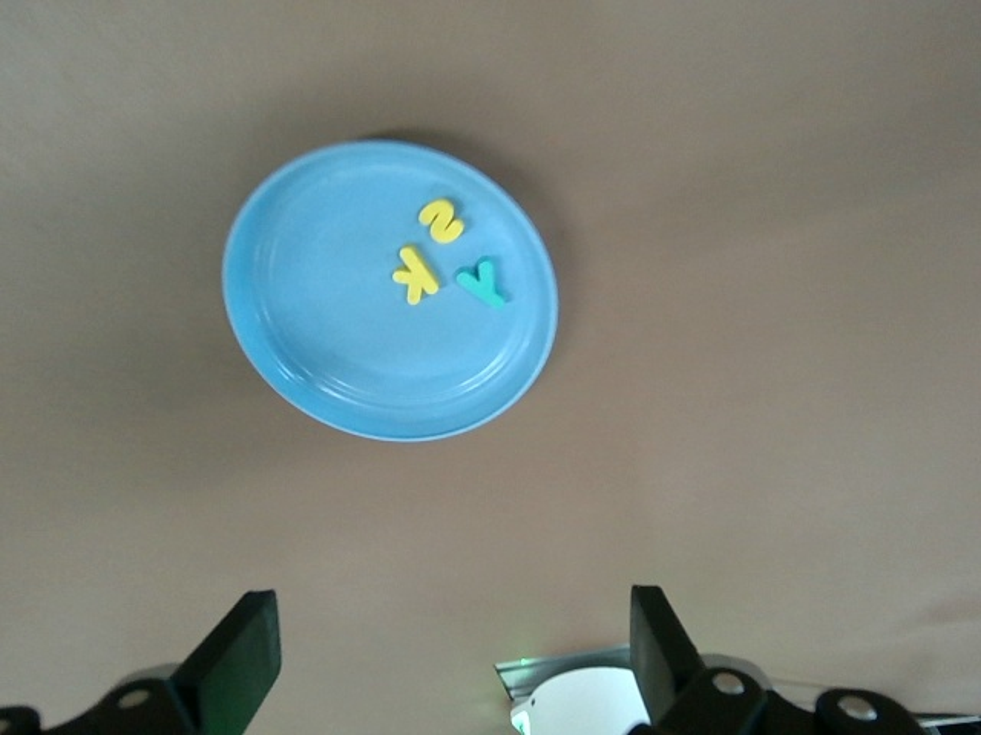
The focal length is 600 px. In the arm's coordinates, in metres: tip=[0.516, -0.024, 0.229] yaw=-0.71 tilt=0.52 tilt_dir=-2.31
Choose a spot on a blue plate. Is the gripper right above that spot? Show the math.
Blue plate: pixel (379, 366)
Going straight down, the gripper lands at: (481, 259)
Offset right in the image ≈ -0.071 m
Offset up in the image ≈ -0.075 m
Image right, in the arm's axes = (cos(yaw), sin(yaw)) = (cos(-0.71), sin(-0.71)) = (0.758, -0.652)
Image up, in the arm's axes = (-sin(yaw), cos(yaw)) = (0.652, 0.758)
Move = offset right * image right + offset up * image up = -0.071 * (0.758, -0.652) + (-0.075) * (0.652, 0.758) = (-0.103, -0.011) m
Goal = tip + move = (0.516, -0.024) + (-0.103, -0.011) = (0.413, -0.035) m
Length of the move = sqrt((-0.103)^2 + (-0.011)^2) = 0.104 m
Lined up (within 0.02 m)? 0.104 >= 0.02, so no
